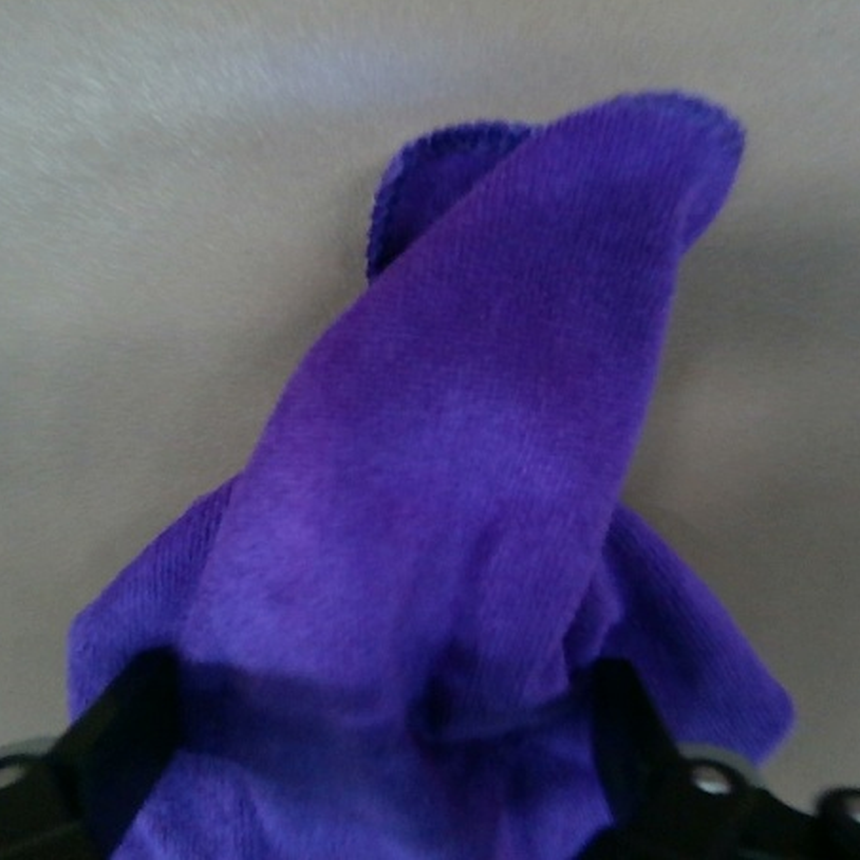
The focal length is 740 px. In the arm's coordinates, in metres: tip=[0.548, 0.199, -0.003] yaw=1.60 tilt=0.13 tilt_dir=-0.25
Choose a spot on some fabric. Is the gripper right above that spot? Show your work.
Fabric: pixel (384, 728)
Going straight down, the gripper lands at: (391, 674)
Error right in the picture ≈ 0.002 m
Error up in the picture ≈ 0.012 m (measured parallel to the ground, though from here the point appears below the landing spot)
Picture right, in the arm's axes = (cos(yaw), sin(yaw)) = (cos(1.60), sin(1.60)) = (-0.029, 1.000)
Picture up, in the arm's axes = (-sin(yaw), cos(yaw)) = (-1.000, -0.029)
Move = error right × picture right + error up × picture up = 0.002 × (-0.029, 1.000) + 0.012 × (-1.000, -0.029) = (-0.012, 0.002) m
Target = tip + move = (0.548, 0.199) + (-0.012, 0.002) = (0.536, 0.201) m
Length of the move = √((-0.012)² + 0.002²) = 0.012 m
Lined up (within 0.02 m)? 0.012 < 0.02, so yes
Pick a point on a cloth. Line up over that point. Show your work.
Cloth: pixel (490, 483)
Going straight down, the gripper lands at: (391, 674)
Error right in the picture ≈ 0.021 m
Error up in the picture ≈ 0.055 m
Picture right, in the arm's axes = (cos(yaw), sin(yaw)) = (cos(1.60), sin(1.60)) = (-0.029, 1.000)
Picture up, in the arm's axes = (-sin(yaw), cos(yaw)) = (-1.000, -0.029)
Move = error right × picture right + error up × picture up = 0.021 × (-0.029, 1.000) + 0.055 × (-1.000, -0.029) = (-0.056, 0.019) m
Target = tip + move = (0.548, 0.199) + (-0.056, 0.019) = (0.492, 0.218) m
Length of the move = √((-0.056)² + 0.019²) = 0.059 m
Lined up before the move (within 0.02 m)? 0.059 ≥ 0.02, so no
